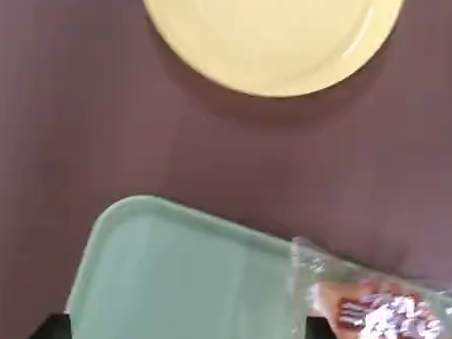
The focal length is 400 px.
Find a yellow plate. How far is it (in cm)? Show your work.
Location: (277, 18)
Edge pixels: (152, 18), (396, 18)
Apparent span = 396 − 152 = 244 px
Physical span ≈ 16.8 cm
Depth = focal length × physical span / apparent span = 400 × 16.8 / 244 = 27.5 cm
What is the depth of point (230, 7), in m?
0.276
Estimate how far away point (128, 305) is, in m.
0.277
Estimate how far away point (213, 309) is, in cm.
28.4
